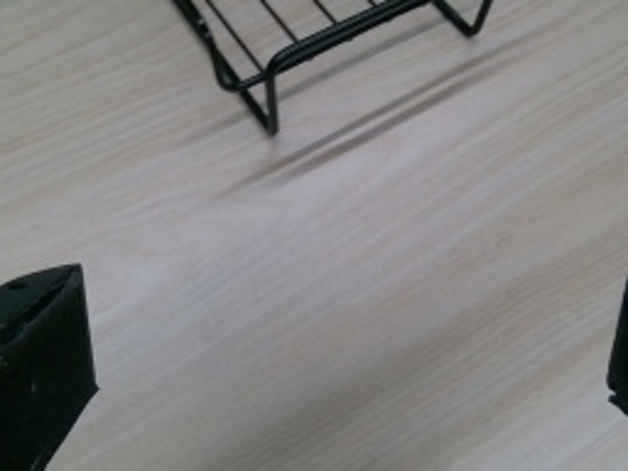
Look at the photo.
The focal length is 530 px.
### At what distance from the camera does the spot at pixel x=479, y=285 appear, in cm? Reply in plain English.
19.9 cm from the camera.

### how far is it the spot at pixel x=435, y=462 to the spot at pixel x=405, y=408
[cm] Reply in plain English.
They're about 1.9 cm apart.

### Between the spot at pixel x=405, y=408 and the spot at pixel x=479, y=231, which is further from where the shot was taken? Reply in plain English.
Farther: the spot at pixel x=479, y=231

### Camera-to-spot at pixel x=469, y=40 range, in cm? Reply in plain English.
Around 25.0 cm.

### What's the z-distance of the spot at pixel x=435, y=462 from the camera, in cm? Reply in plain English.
Looks like 17.2 cm.

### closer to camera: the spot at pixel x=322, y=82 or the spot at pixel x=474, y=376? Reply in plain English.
The nearer one is the spot at pixel x=474, y=376.

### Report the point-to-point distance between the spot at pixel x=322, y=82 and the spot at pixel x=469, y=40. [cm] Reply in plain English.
roughly 7.3 cm

